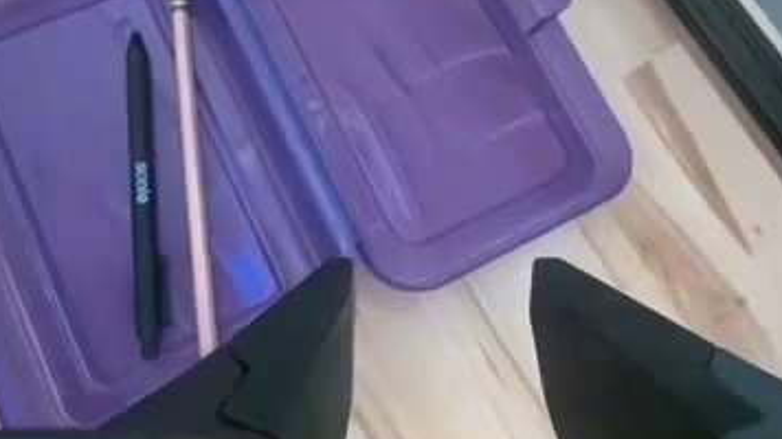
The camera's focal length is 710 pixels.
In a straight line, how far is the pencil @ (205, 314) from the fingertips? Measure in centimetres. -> 20.8
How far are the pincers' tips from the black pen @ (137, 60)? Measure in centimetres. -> 25.4
